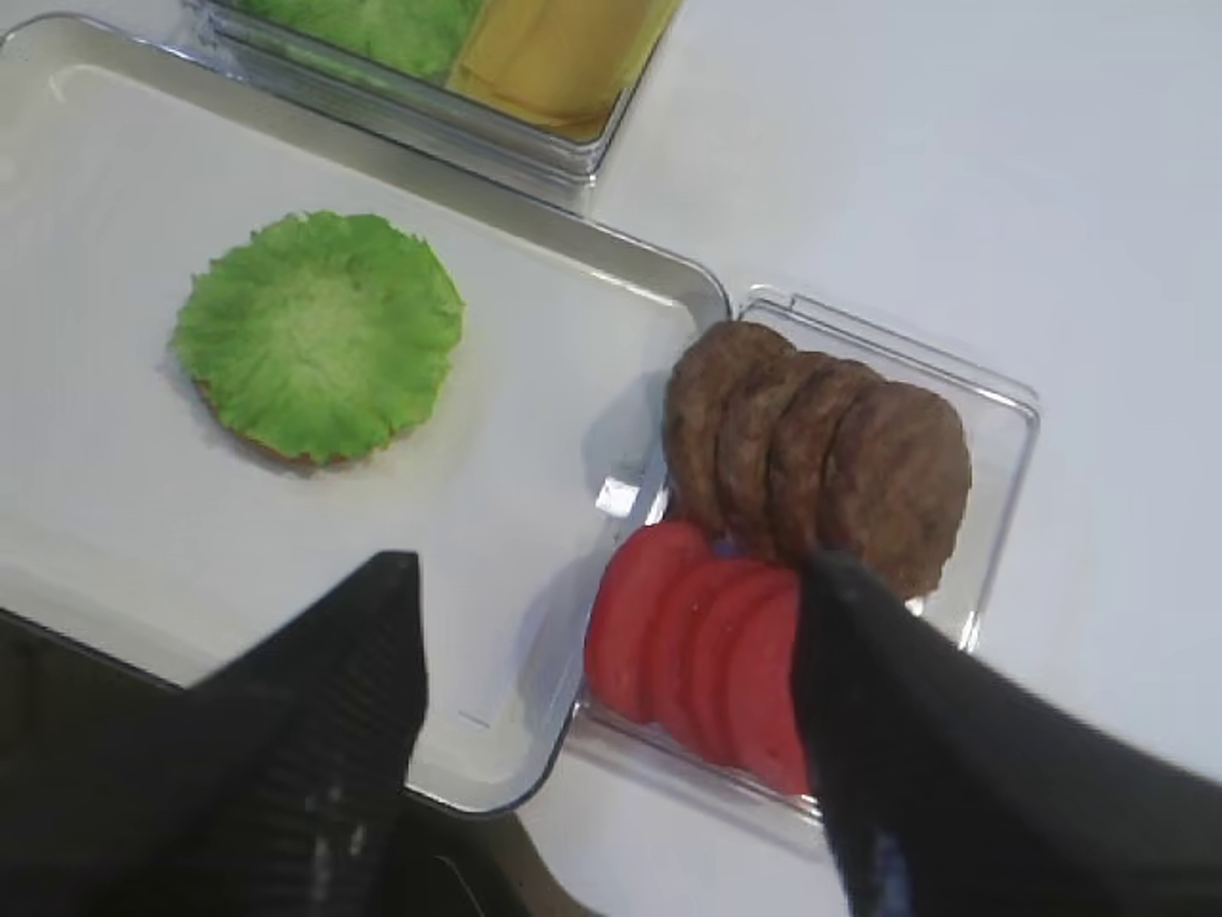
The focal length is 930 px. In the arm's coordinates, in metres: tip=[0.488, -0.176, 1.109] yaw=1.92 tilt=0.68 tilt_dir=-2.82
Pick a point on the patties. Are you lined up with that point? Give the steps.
Patties: at (820, 457)
Going straight down, the gripper lands at: (598, 681)
Offset right in the picture ≈ 0.086 m
Offset up in the picture ≈ 0.085 m
Picture right, in the arm's axes = (cos(yaw), sin(yaw)) = (cos(1.92), sin(1.92)) = (-0.342, 0.940)
Picture up, in the arm's axes = (-sin(yaw), cos(yaw)) = (-0.940, -0.342)
Move = offset right × picture right + offset up × picture up = 0.086 × (-0.342, 0.940) + 0.085 × (-0.940, -0.342) = (-0.109, 0.052) m
New position = tip + move = (0.488, -0.176) + (-0.109, 0.052) = (0.379, -0.124) m
Distance to move = √((-0.109)² + 0.052²) = 0.121 m
Lined up (within 0.02 m)? 0.121 ≥ 0.02, so no
